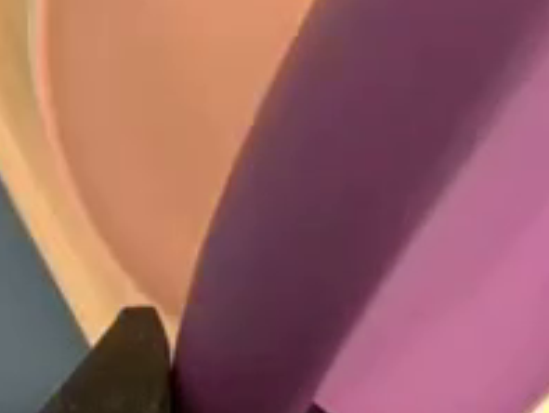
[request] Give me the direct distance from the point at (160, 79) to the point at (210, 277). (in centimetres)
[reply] Close to 13.8 cm.
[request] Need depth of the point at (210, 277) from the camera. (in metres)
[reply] Around 0.085 m.
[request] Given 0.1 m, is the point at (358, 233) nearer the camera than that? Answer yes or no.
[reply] Yes.
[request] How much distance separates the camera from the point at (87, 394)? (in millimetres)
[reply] Looks like 80 mm.
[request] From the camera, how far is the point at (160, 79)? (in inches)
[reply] The camera is 8.5 in from the point at (160, 79).
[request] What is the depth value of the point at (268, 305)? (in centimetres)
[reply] 7.8 cm, roughly.
